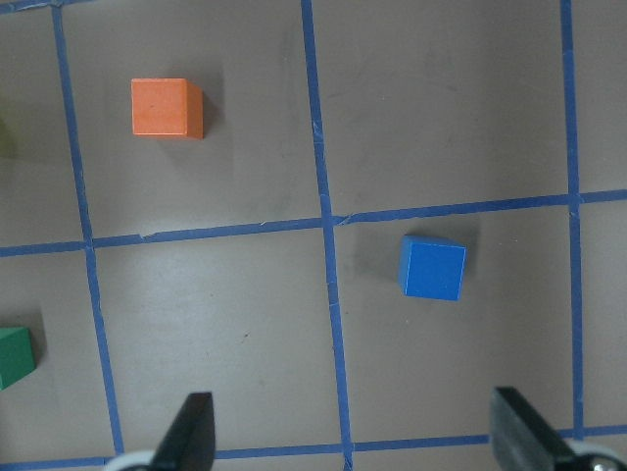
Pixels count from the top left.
1. To reach the green cube at [16, 350] starting at the blue block at [432, 262], which would be the wrong way to move in the image, right or left?
right
2. In the camera image, if the gripper moves a little to the right, is it moving away from or toward the blue block at [432, 262]?
toward
3. If I crop the image to keep only what lies right of the gripper, will the green cube at [16, 350] still be in the crop?
no
